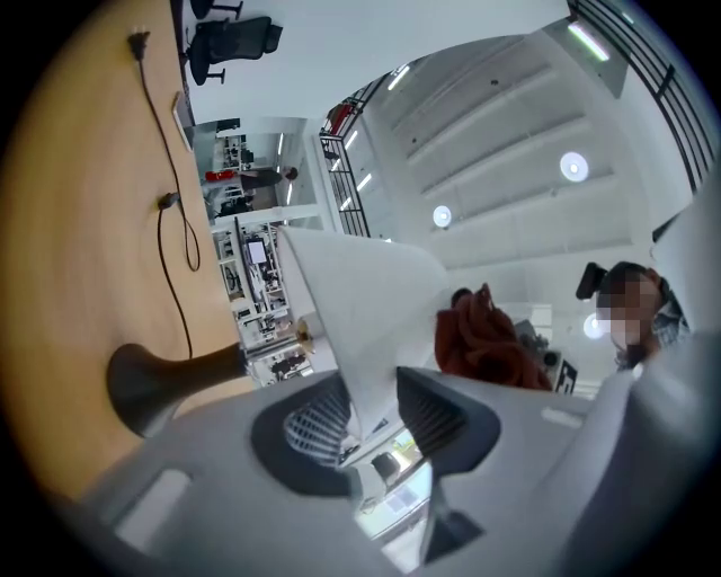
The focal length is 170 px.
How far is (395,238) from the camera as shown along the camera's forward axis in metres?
5.47

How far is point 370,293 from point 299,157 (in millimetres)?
5252

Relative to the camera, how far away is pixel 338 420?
95 millimetres

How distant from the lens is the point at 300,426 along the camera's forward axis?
0.07 meters

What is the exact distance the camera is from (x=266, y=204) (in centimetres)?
563.1

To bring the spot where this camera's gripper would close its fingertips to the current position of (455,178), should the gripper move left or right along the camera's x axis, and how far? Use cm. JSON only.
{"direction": "right", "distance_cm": 250.2}

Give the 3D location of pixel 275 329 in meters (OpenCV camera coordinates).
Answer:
(-3.372, 1.612, 5.782)

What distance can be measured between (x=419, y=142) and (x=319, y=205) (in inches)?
149.22

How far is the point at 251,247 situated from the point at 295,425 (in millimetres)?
2005

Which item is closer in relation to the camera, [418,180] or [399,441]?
[399,441]

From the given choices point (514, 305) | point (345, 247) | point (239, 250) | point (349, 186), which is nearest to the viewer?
point (345, 247)

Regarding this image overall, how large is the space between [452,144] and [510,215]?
8.385ft

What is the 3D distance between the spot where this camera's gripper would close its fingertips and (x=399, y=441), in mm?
4131

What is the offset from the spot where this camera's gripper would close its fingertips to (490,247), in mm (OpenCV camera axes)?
(3193, -1062, 3595)

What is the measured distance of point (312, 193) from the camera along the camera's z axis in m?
3.57

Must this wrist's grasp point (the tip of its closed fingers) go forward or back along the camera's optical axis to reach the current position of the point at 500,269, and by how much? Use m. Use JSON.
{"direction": "forward", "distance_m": 3.521}

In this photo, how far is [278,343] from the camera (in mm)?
148

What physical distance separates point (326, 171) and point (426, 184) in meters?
3.20

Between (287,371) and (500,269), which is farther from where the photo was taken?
(287,371)

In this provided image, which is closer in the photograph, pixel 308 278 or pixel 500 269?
pixel 308 278

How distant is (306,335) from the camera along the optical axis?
0.16 meters

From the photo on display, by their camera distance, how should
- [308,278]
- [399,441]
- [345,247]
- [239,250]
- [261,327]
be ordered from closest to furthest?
1. [308,278]
2. [345,247]
3. [239,250]
4. [399,441]
5. [261,327]

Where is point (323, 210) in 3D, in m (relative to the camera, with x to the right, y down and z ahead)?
(-0.942, -1.729, 3.565)

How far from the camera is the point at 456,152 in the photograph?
360.0 cm

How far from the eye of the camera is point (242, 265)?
48.29 inches

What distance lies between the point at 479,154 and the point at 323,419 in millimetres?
5434

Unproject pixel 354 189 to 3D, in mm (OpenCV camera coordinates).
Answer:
(-318, -2710, 4343)
